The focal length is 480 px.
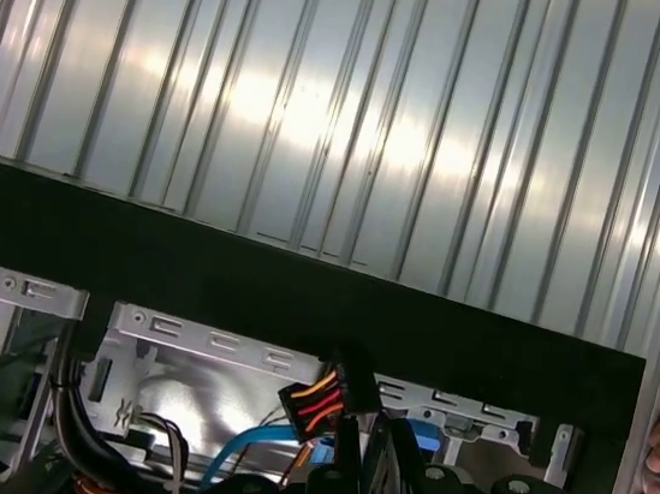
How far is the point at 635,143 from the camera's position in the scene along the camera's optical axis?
0.38 m

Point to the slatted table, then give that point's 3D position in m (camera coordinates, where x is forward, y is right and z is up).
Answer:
(384,102), at (0.363, 0.042, 0.111)

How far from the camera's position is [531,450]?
0.20m

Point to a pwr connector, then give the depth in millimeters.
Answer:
[317, 406], 191 millimeters

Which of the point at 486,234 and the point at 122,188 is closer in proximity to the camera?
the point at 122,188

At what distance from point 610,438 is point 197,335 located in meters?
0.17

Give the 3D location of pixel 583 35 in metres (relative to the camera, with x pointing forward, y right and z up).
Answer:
(0.376, 0.208, 0.174)

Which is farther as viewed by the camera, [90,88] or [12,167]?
[90,88]

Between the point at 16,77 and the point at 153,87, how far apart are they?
94mm

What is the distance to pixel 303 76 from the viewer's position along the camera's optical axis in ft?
1.17

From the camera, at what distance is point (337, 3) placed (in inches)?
14.10

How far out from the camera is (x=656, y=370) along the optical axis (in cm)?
38.8

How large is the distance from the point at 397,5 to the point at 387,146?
0.11m

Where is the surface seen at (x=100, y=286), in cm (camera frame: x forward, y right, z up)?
(17.8, -8.5, -1.5)

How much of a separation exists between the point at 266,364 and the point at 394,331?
0.170 ft

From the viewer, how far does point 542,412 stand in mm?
192

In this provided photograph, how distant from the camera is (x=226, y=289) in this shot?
18.2 cm

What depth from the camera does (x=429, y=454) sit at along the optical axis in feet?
0.68

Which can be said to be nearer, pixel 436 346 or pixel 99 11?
pixel 436 346
